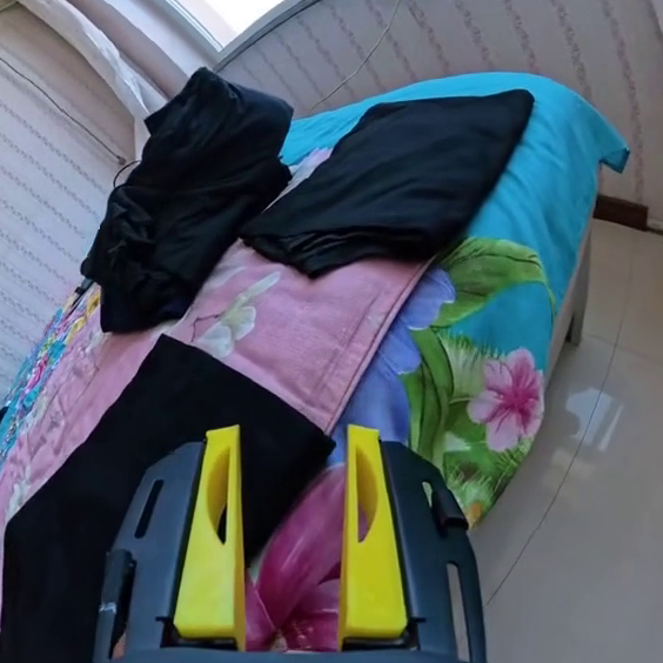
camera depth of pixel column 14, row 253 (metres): 1.562
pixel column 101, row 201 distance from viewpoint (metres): 1.973
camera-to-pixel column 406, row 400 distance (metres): 0.255
